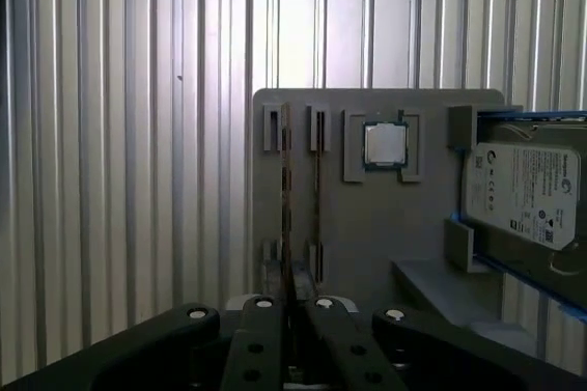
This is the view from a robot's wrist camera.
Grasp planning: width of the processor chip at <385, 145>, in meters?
0.033
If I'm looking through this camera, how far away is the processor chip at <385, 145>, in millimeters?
322
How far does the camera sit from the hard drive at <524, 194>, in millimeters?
257
